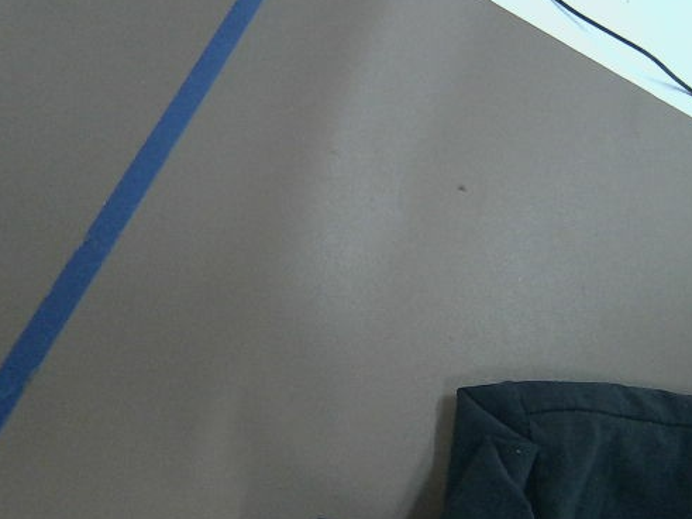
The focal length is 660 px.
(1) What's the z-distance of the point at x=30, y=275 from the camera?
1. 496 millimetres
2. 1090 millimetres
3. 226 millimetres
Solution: 3
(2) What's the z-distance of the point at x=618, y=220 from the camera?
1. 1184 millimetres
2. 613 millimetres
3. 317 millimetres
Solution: 3
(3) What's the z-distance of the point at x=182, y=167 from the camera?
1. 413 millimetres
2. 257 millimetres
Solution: 2
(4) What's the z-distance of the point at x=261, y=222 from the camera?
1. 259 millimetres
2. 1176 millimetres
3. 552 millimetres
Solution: 1
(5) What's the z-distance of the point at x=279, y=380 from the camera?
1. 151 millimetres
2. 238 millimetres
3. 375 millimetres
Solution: 2
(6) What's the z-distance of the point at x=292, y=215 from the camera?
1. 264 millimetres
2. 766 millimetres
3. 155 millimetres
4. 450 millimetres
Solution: 1
